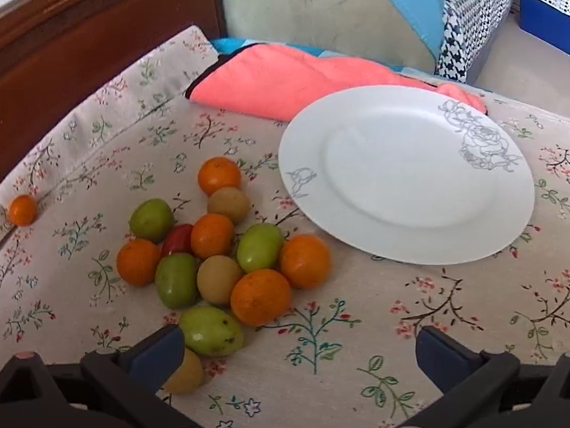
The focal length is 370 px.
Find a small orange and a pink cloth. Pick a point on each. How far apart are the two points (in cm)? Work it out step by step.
Small orange: at (261, 294), depth ≈ 19.5 cm
Pink cloth: at (270, 82), depth ≈ 34.1 cm
Difference across the image ≈ 18.4 cm
Depth difference = 34.1 − 19.5 = 14.6 cm
Straight-line distance = √(difference across the image² + depth difference²) = √(18.4² + 14.6²) = 23.5 cm
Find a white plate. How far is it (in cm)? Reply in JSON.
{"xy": [405, 174], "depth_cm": 27.8}
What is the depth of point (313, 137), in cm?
29.9
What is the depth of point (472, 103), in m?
0.325
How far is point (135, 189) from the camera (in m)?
0.293
